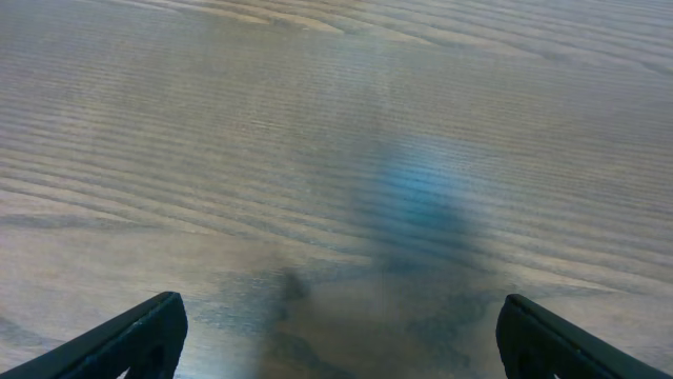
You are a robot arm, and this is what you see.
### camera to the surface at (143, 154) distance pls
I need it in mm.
214 mm

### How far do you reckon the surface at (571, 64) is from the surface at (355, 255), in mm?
233 mm

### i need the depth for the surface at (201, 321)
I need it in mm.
170 mm

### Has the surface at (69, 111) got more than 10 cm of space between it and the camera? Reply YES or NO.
YES

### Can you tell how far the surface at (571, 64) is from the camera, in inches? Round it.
10 in

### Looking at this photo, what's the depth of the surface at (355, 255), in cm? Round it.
19 cm

